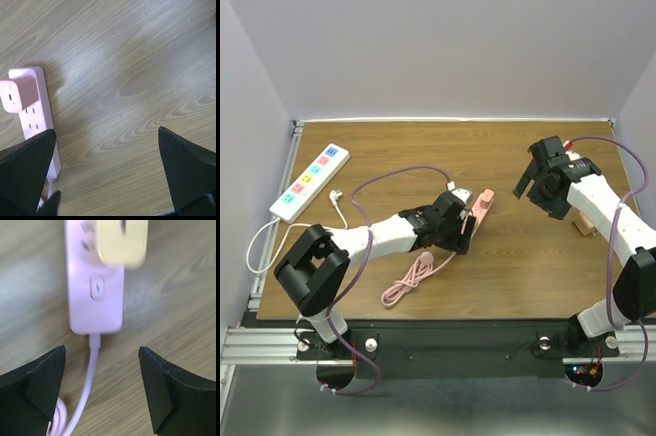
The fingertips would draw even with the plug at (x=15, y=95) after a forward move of 7.5 cm.
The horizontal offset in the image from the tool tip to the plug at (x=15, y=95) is 11.6 cm to the left.
